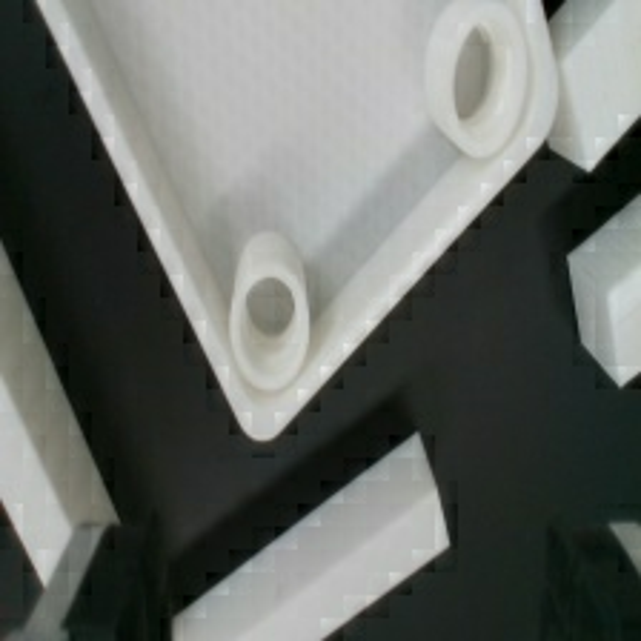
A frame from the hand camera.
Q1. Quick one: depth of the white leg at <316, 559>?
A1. 22.3 centimeters

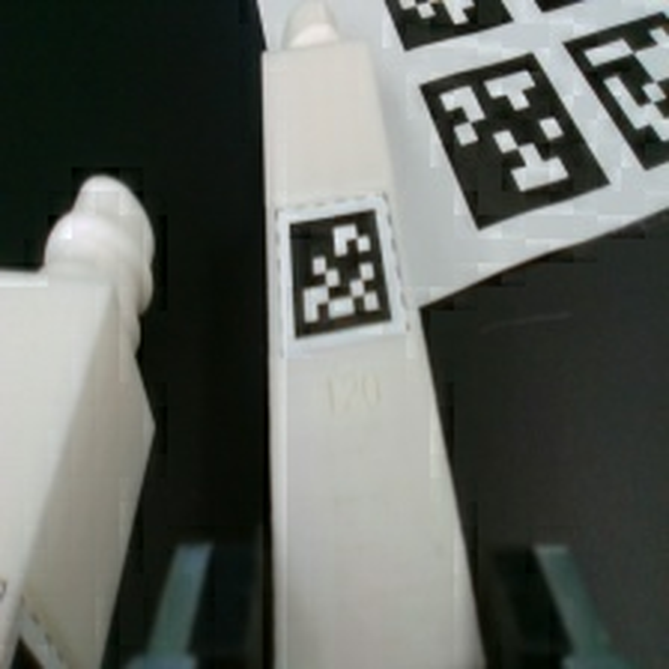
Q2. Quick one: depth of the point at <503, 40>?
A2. 18.7 centimeters

